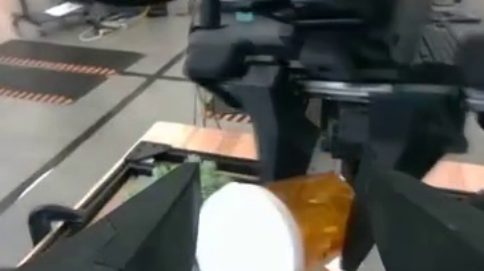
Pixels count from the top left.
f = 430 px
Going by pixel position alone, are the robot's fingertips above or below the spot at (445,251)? Above
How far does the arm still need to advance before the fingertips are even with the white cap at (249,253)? About 0.029 m
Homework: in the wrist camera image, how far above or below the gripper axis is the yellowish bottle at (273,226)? 0.033 m down
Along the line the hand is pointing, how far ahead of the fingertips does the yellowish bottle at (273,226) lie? About 0.028 m
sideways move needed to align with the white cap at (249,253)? 0.009 m to the left
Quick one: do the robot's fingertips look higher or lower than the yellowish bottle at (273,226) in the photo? Higher
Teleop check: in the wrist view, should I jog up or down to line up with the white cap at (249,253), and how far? 0.045 m down
